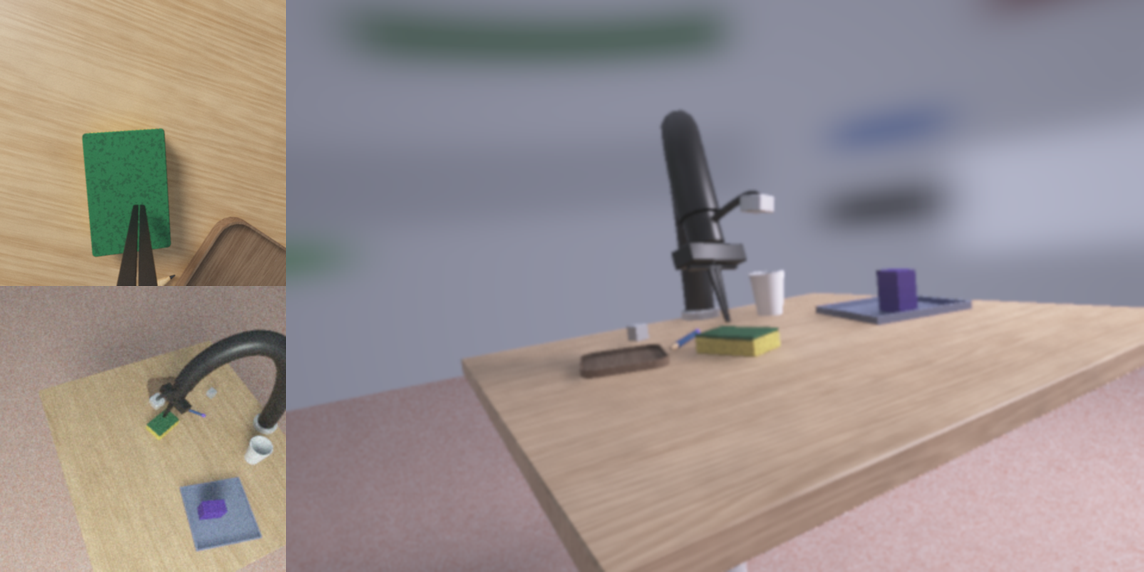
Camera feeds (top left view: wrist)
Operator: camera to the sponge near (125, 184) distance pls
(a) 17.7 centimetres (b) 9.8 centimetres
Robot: a
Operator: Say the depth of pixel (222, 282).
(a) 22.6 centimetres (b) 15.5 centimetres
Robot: a
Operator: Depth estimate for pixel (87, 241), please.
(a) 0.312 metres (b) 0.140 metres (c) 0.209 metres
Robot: c
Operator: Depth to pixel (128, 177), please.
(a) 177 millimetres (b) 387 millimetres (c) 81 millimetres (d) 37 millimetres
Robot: a
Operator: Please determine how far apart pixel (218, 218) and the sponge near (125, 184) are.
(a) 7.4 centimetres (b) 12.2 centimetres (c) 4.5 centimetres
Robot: b
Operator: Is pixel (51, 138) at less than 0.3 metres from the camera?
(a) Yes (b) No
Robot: a
